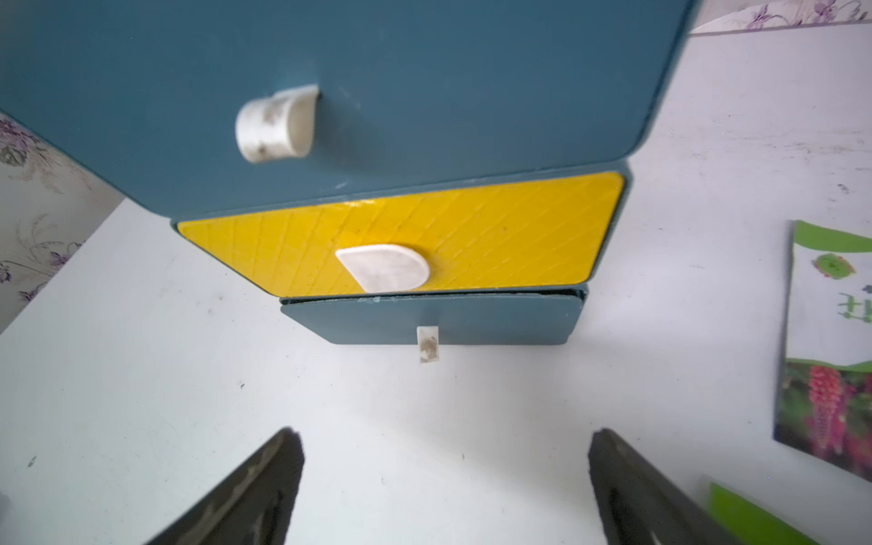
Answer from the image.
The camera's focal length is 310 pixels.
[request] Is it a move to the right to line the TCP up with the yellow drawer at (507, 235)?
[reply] Yep.
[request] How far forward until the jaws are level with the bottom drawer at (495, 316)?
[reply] About 89 millimeters.
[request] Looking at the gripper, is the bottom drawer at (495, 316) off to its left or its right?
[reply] Right.
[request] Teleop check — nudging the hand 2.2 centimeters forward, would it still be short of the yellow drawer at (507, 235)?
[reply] Yep.
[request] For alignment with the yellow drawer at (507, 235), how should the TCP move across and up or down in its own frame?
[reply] Right by 26 millimeters / up by 46 millimeters.
